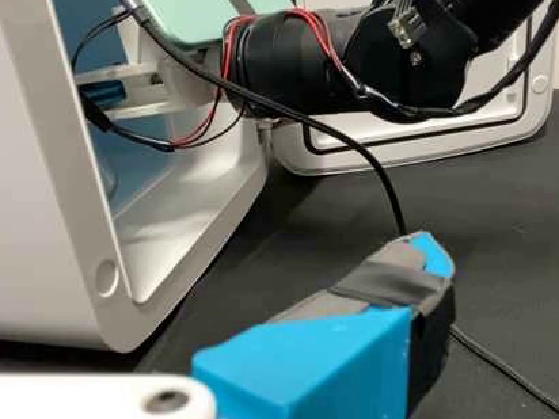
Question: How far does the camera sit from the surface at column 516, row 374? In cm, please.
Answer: about 28.7 cm

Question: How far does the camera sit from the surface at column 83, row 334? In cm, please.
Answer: about 31.0 cm

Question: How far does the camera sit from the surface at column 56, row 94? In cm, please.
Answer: about 26.5 cm

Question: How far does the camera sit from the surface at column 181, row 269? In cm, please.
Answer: about 37.9 cm

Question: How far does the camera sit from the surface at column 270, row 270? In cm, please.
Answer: about 40.5 cm

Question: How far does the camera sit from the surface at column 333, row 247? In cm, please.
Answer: about 42.0 cm

